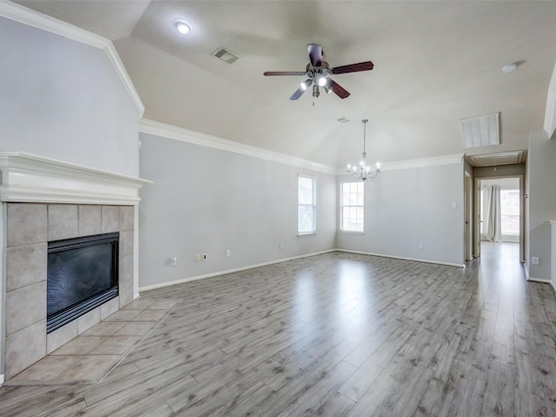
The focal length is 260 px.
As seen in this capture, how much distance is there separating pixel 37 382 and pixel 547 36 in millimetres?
5358

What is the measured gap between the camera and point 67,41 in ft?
8.06

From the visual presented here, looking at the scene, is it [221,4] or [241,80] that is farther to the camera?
[241,80]

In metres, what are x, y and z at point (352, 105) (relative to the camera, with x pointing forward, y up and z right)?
(4.34, 1.76, 1.29)

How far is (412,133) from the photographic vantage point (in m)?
5.28

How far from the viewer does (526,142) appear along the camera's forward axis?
4.73m

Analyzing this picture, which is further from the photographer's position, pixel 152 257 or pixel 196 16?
pixel 152 257

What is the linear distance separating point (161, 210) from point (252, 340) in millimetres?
2634

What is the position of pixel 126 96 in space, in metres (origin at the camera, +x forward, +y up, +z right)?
(3.29, 1.39, -1.89)

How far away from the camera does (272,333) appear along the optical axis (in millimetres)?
2576

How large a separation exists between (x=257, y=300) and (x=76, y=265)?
2.05m

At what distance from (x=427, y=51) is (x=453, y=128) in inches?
103

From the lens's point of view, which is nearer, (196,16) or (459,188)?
(196,16)

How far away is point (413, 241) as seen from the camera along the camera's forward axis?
6155 mm

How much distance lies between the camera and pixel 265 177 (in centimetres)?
574

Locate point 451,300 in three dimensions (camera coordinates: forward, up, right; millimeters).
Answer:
(3423, -1270, 2395)

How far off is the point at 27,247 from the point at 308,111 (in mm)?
4101

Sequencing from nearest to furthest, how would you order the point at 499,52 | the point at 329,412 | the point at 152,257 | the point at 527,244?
the point at 329,412 < the point at 499,52 < the point at 152,257 < the point at 527,244

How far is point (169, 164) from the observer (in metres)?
4.24

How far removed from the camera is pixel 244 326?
273cm

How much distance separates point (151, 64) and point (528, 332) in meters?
5.11

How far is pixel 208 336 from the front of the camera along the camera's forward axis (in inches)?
99.9

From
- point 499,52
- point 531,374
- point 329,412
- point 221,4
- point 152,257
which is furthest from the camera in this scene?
point 152,257
